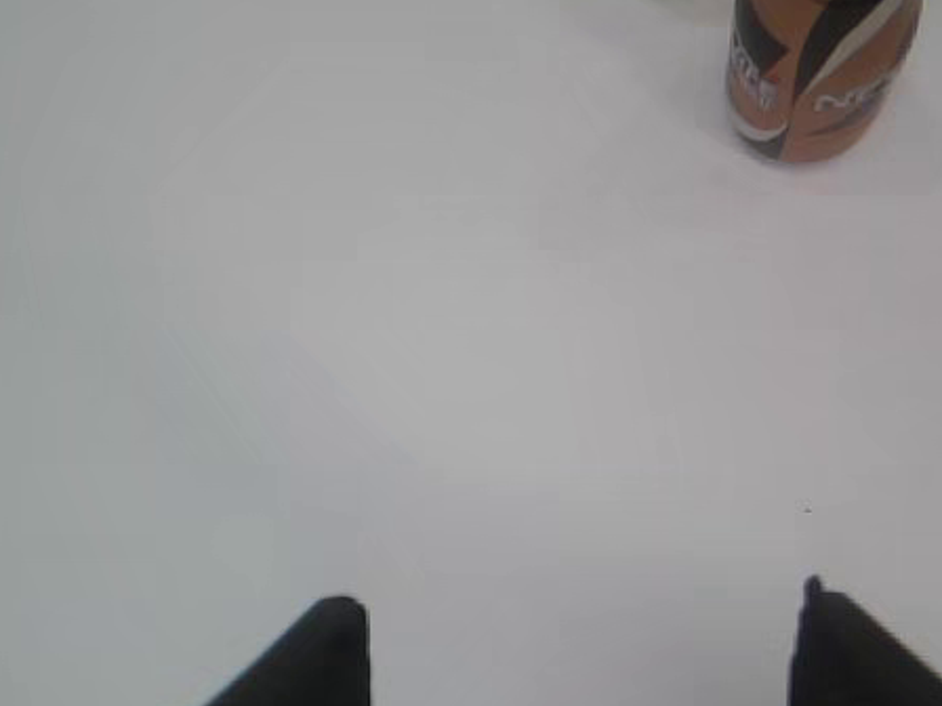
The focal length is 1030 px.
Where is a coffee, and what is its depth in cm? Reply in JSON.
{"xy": [827, 43], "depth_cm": 30.4}
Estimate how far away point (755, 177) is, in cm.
39.6
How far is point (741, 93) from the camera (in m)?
0.358
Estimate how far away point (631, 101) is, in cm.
40.5
